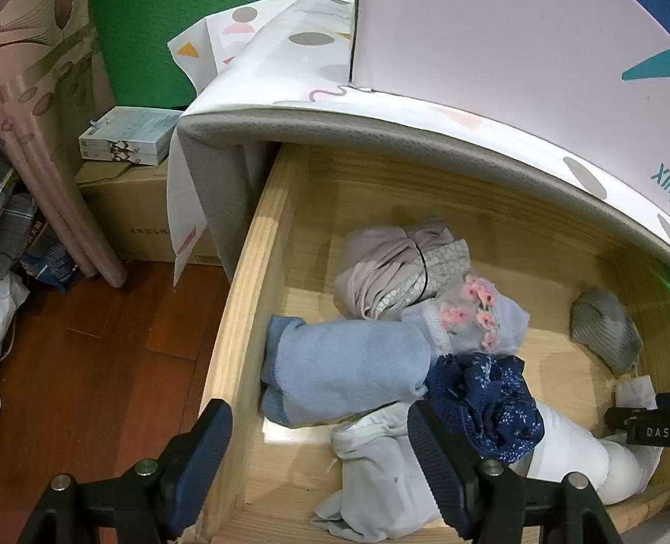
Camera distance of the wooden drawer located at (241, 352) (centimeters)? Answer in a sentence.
The camera sees the wooden drawer located at (241, 352) at a depth of 13.3 centimeters.
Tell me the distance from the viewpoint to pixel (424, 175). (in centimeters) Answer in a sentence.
In camera coordinates, pixel (424, 175) has a depth of 27.4 centimeters.
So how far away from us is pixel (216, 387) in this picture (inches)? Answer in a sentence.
Pixel (216, 387) sits 4.8 inches from the camera.
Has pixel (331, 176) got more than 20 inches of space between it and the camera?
no
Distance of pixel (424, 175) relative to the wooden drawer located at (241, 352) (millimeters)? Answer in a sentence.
The distance from the wooden drawer located at (241, 352) to pixel (424, 175) is 225 millimeters.
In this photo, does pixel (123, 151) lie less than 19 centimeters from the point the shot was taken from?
no
